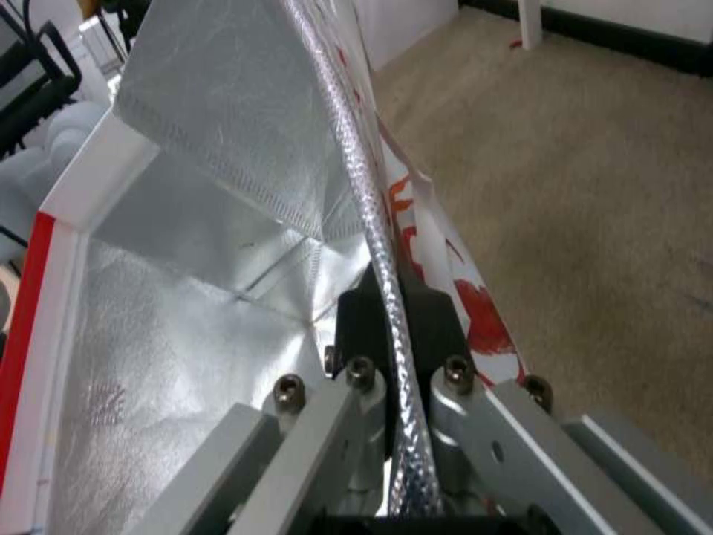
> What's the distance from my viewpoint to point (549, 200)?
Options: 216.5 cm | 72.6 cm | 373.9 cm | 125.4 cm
72.6 cm
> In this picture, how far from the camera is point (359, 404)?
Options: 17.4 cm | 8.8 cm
8.8 cm
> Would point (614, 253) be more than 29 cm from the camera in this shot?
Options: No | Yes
Yes
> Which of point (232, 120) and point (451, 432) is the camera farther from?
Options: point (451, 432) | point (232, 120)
point (232, 120)
